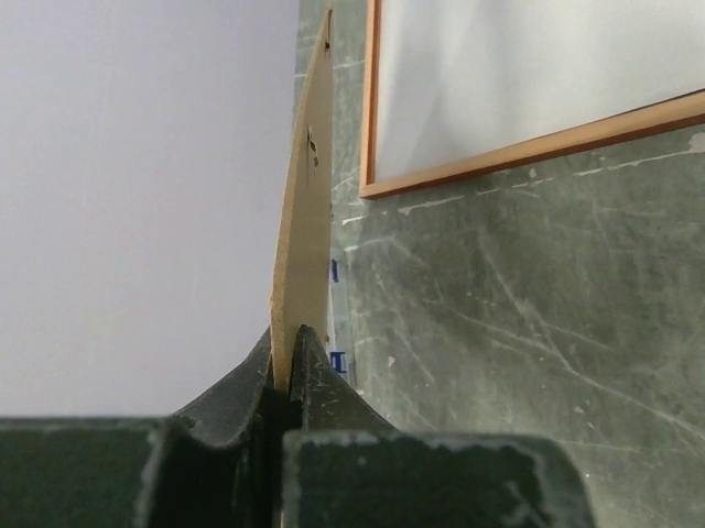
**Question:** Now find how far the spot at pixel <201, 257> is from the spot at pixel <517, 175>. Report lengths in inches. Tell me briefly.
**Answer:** It comes to 18.2 in.

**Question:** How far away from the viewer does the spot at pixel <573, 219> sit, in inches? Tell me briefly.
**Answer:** Maybe 16.0 in.

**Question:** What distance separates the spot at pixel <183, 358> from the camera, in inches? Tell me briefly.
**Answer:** I'd estimate 26.9 in.

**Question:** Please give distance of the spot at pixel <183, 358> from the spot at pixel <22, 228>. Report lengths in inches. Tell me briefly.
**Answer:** Approximately 10.8 in.

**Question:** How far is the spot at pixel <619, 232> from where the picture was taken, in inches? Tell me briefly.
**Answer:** Depth: 14.9 in.

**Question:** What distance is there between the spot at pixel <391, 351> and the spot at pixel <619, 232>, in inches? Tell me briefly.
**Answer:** Just about 10.9 in.

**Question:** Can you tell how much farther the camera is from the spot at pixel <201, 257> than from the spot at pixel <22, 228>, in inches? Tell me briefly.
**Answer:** It's 5.5 in deeper.

